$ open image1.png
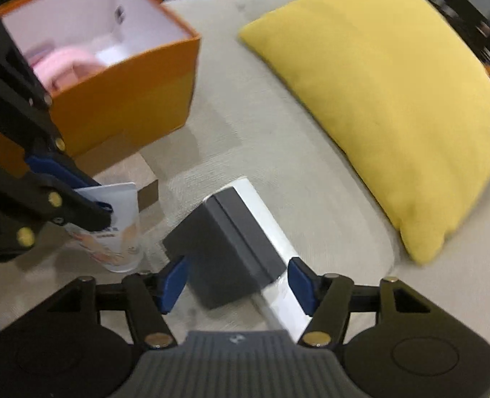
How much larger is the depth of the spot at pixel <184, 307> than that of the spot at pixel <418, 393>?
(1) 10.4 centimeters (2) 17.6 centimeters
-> (2) 17.6 centimeters
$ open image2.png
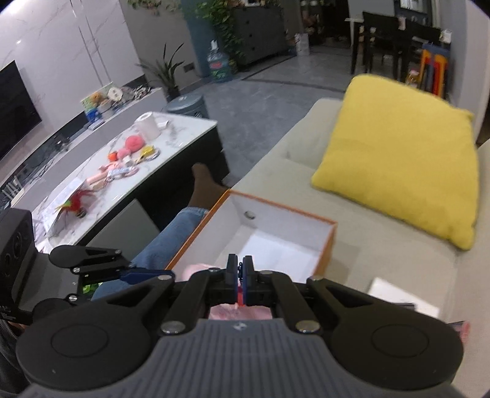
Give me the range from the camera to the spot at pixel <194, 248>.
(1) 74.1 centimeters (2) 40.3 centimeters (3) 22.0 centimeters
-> (2) 40.3 centimeters
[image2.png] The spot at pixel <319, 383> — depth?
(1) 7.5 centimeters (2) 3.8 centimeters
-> (2) 3.8 centimeters
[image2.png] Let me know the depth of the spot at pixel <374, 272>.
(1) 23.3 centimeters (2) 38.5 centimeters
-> (2) 38.5 centimeters
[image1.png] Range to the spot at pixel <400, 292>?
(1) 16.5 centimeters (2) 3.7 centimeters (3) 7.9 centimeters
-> (3) 7.9 centimeters
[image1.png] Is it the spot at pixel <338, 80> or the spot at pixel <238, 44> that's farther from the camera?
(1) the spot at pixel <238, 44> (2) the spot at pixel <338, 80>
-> (1) the spot at pixel <238, 44>
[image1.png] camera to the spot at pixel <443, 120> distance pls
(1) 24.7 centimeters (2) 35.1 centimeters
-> (1) 24.7 centimeters
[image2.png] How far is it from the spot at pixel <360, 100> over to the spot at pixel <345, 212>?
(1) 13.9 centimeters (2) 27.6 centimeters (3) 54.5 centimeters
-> (2) 27.6 centimeters
